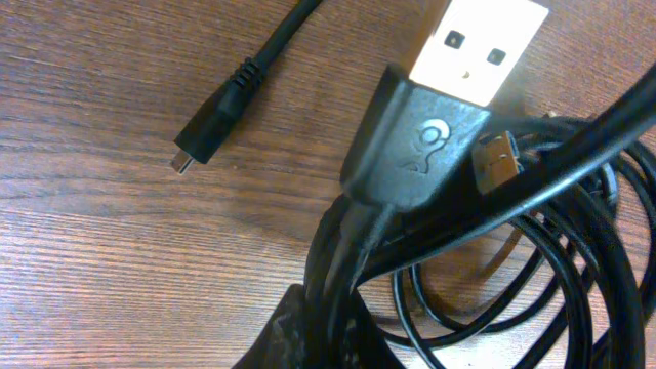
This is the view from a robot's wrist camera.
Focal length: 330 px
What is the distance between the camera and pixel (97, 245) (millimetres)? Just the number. 120
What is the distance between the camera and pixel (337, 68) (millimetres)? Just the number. 130
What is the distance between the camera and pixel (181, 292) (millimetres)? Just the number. 133
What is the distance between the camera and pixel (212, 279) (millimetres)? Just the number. 135
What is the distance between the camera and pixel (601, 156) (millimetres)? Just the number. 62
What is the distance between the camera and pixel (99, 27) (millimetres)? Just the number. 105
